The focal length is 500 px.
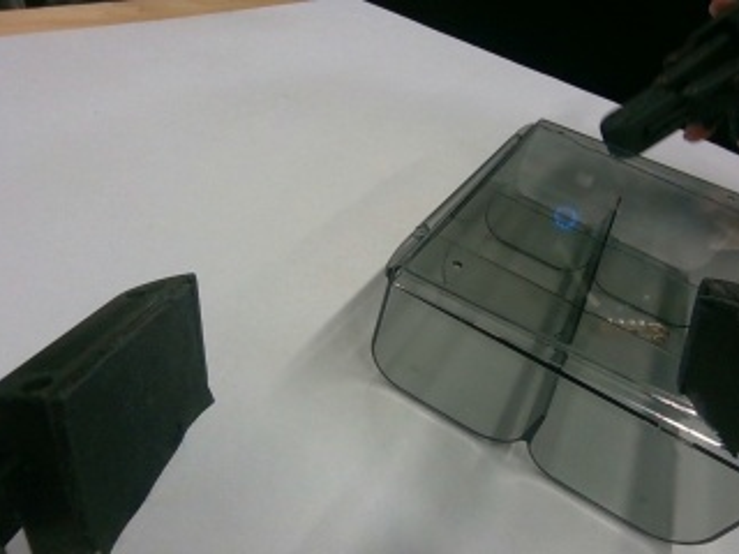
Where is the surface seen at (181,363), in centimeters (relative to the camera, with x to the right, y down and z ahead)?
(-3.1, 1.4, 8.4)

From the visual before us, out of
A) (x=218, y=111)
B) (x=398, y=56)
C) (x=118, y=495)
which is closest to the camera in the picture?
(x=118, y=495)

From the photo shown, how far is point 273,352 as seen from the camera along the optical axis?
18.3 centimetres

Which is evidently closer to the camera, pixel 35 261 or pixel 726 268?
pixel 35 261

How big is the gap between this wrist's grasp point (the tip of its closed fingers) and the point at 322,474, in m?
0.072

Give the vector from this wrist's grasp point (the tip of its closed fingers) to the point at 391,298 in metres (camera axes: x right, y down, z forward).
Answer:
(-0.008, -0.001, 0.045)

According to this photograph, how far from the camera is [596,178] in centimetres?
27.8

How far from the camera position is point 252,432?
15.8 cm

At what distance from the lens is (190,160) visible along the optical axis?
0.877 feet

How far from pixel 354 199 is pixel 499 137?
166mm

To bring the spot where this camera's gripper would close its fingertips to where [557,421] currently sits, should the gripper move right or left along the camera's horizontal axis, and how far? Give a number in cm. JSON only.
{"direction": "right", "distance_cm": 4.2}

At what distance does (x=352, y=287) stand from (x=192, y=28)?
313 mm

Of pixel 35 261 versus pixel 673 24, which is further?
pixel 673 24

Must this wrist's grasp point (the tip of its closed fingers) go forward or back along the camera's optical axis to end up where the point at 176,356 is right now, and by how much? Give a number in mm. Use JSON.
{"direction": "back", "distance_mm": 31}

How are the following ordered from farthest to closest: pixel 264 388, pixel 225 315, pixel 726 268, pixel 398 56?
pixel 398 56, pixel 726 268, pixel 225 315, pixel 264 388

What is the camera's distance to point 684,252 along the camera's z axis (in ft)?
0.891

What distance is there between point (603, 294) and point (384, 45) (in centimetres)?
35.2

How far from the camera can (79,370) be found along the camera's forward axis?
6.2 cm

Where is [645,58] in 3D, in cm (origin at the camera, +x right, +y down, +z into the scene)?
(33.3, -26.4, 58.5)

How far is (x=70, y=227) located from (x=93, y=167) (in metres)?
0.048

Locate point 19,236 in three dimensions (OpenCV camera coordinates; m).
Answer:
(-0.136, -0.016, 0.201)

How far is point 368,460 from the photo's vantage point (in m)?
0.158

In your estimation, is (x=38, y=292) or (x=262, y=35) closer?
(x=38, y=292)

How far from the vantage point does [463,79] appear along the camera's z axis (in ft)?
1.519

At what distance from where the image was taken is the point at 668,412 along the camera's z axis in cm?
13.2

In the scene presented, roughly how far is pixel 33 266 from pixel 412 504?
161mm

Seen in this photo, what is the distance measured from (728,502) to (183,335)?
0.147m
